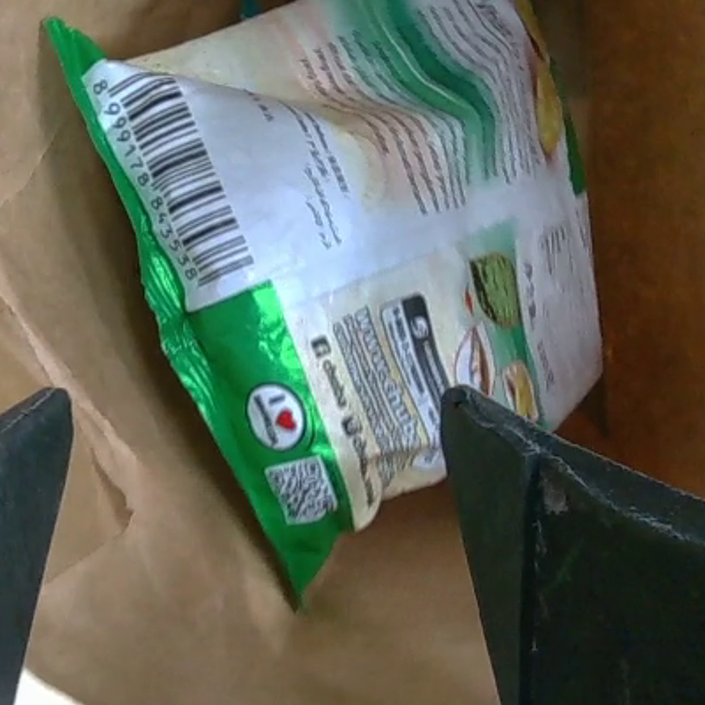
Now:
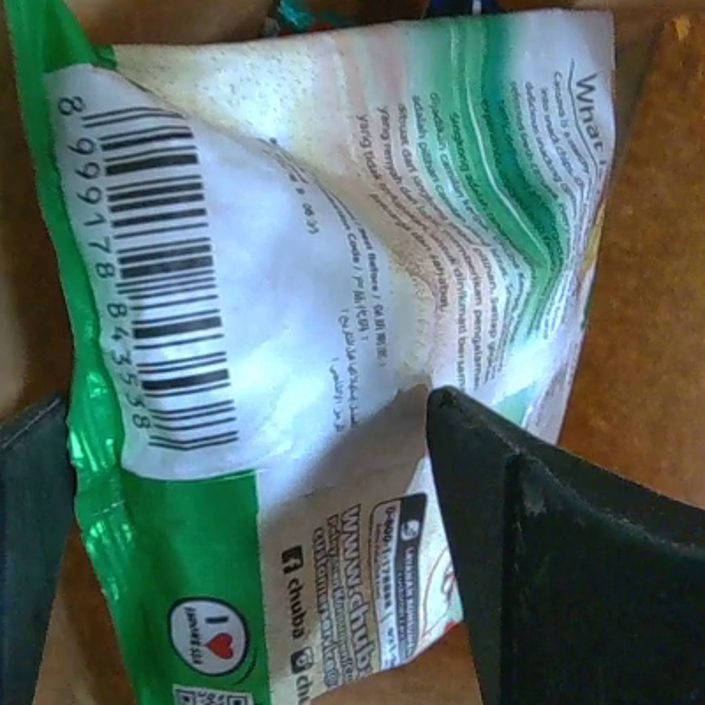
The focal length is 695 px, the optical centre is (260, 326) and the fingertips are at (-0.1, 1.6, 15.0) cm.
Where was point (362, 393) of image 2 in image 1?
[337, 218]
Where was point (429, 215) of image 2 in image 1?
[368, 106]
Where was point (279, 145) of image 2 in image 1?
[248, 91]
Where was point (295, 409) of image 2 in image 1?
[288, 235]
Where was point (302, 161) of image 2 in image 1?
[267, 96]
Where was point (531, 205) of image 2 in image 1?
[455, 84]
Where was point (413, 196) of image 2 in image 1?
[356, 99]
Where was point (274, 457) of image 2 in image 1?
[282, 269]
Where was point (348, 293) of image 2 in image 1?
[306, 153]
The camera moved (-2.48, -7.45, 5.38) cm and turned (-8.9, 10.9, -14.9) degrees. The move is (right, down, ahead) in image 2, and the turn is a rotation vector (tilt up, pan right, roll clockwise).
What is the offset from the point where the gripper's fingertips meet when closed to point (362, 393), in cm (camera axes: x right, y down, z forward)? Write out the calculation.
Match in image 1: (337, 218)
Lens distortion: small
Corrected for the turn = (337, 218) rotated by (8.9, -10.9, 14.9) degrees = (246, 113)
Shift in y = 113 - 393 = -280 px
Pixels from centre = 113 - 326 = -213 px
Depth = (focal length * move down - pixels from centre * move ahead) / shift = (695 * (-7.45) - (-213) * 5.38) / (-280) = (-5177.75 - (-1145.94)) / (-280) = -4031.81 / (-280) = 14.4 cm
Right of the camera = (x - centre x) * depth / focal length = (362 - 260) * 14.4 / 695 = 2.1 cm
Down from the camera = (y - centre y) * depth / focal length = (393 - 326) * 14.4 / 695 = 1.4 cm
From the fingertips = (right, down, depth) - fingertips = (2.1, 1.4, 14.4) - (-0.1, 1.6, 15.0) = (2.2, -0.2, -0.6) cm
Between the fingers? maybe
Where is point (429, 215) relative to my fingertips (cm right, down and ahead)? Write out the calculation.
Match in image 1: (368, 106)
Lens distortion: small
Corrected for the turn = (368, 106) rotated by (8.9, -10.9, 14.9) degrees = (308, 7)
Shift in y = 7 - 215 = -208 px
Pixels from centre = 7 - 326 = -319 px
Depth = (focal length * move down - pixels from centre * move ahead) / shift = (695 * (-7.45) - (-319) * 5.38) / (-208) = (-5177.75 - (-1716.22)) / (-208) = -3461.53 / (-208) = 16.6 cm
Right of the camera = (x - centre x) * depth / focal length = (429 - 260) * 16.6 / 695 = 4.0 cm
Down from the camera = (y - centre y) * depth / focal length = (215 - 326) * 16.6 / 695 = -2.7 cm
From the fingertips = (right, down, depth) - fingertips = (4.0, -2.7, 16.6) - (-0.1, 1.6, 15.0) = (4.1, -4.3, 1.6) cm
Between the fingers? no
